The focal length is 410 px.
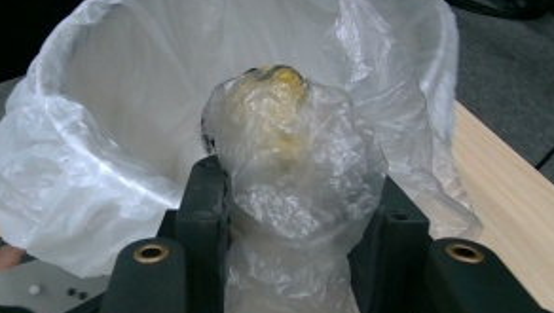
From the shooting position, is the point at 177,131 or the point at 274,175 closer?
the point at 274,175

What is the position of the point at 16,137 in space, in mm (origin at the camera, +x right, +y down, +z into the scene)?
(-126, -9, 190)

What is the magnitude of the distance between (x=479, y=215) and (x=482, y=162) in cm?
6.8

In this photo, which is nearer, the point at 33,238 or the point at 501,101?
the point at 33,238

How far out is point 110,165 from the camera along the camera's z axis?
16.8 centimetres

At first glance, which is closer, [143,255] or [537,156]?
[143,255]

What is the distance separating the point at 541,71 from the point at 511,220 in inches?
49.26

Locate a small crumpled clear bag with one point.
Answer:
(281, 141)

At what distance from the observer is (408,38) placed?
0.244 meters

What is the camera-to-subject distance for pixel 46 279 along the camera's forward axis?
0.224 meters

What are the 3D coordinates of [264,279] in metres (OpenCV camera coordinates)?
(-0.003, 0.025, 0.085)

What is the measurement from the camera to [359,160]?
84 mm

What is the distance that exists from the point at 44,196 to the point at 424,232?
166mm

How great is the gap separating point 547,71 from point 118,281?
1.692m

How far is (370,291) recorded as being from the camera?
8.1cm

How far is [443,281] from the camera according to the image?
0.216ft

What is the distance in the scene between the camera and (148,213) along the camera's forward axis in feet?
0.529

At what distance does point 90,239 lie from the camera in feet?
0.578
